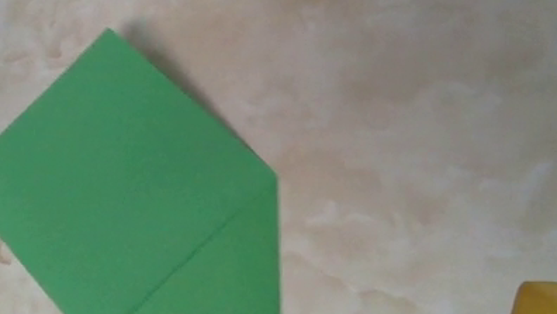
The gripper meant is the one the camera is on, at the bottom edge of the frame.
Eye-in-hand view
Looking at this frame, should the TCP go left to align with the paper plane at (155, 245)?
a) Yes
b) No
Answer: a
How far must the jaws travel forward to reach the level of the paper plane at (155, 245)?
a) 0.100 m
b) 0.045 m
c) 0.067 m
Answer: a
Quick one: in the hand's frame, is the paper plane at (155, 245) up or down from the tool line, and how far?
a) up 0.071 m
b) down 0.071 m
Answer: b
